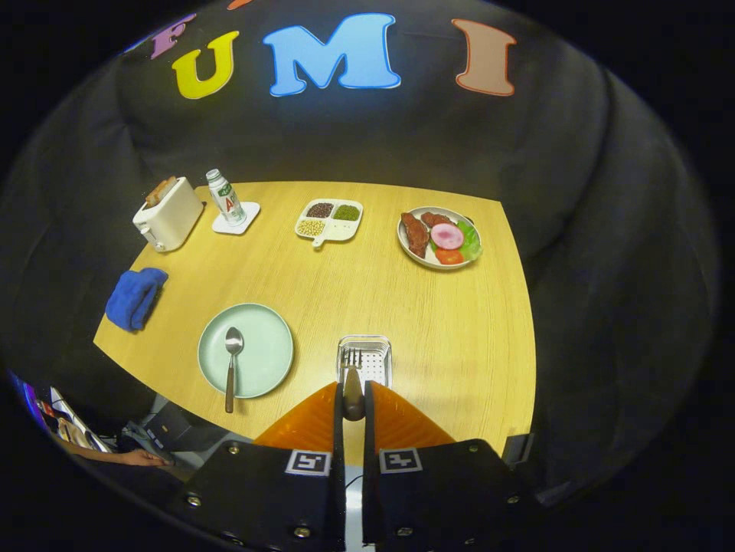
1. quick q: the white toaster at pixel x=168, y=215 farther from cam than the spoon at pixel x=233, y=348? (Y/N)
Y
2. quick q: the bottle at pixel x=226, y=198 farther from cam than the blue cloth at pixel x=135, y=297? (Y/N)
Y
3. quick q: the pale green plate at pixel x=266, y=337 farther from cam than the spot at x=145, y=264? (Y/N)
N
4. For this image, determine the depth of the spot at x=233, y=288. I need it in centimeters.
About 50.6 cm.
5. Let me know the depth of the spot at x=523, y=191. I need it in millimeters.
Roughly 616 mm.
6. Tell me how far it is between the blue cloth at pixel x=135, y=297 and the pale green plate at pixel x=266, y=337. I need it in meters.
It comes to 0.377 m.
